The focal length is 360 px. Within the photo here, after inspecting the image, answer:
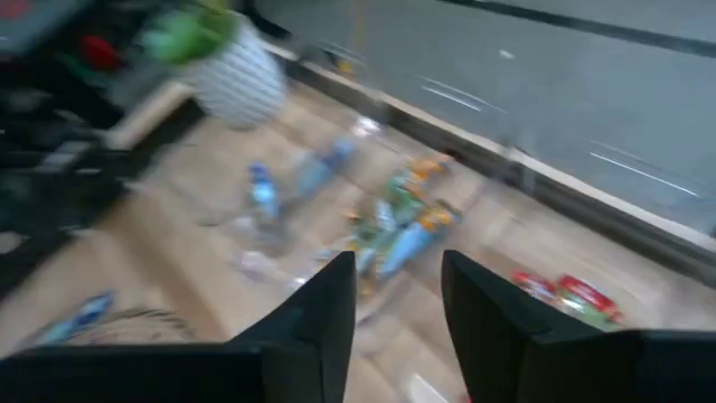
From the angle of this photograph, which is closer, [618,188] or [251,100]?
[618,188]

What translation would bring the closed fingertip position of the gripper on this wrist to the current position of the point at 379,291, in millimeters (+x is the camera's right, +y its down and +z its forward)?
(11, 72, 265)

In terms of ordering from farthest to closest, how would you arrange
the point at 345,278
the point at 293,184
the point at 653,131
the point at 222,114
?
1. the point at 222,114
2. the point at 293,184
3. the point at 653,131
4. the point at 345,278

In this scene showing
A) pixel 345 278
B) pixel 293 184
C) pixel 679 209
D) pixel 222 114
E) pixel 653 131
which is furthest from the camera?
pixel 222 114

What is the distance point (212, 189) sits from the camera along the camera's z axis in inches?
21.55

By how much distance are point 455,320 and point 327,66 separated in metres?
0.542

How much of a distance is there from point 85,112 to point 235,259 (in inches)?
29.55

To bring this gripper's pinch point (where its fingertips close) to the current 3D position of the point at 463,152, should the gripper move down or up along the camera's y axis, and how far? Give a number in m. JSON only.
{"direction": "up", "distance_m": 0.076}

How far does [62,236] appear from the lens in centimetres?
60.6

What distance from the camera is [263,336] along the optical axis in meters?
0.059

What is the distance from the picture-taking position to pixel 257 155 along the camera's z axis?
552mm

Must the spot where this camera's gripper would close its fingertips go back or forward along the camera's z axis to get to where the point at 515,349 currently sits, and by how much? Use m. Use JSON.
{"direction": "back", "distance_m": 0.047}

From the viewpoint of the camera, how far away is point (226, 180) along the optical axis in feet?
1.793

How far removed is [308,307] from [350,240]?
341 mm

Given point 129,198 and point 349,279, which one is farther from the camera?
point 129,198

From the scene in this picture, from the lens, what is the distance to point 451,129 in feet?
1.404

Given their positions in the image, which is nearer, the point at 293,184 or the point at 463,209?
the point at 463,209

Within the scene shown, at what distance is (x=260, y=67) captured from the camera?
54.6cm

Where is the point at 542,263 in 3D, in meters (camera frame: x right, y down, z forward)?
(0.169, 0.056, 0.335)

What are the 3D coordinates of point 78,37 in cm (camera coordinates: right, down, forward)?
(-65.4, -38.7, 84.2)

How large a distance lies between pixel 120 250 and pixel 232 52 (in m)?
0.341

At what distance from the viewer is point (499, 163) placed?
0.395 meters

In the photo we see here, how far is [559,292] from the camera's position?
1.005 ft

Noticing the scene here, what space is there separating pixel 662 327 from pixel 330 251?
305 millimetres

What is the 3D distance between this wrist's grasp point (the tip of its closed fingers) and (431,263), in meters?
0.273

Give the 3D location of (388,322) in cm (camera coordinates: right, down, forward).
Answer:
(2.9, 11.6, 35.5)

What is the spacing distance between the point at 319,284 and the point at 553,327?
0.151 feet
